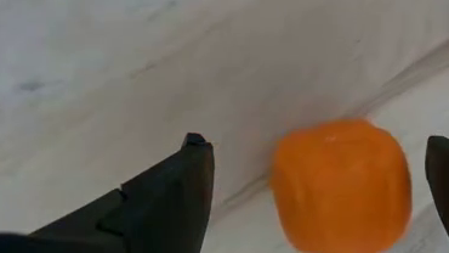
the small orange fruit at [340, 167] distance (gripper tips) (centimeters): 0.8
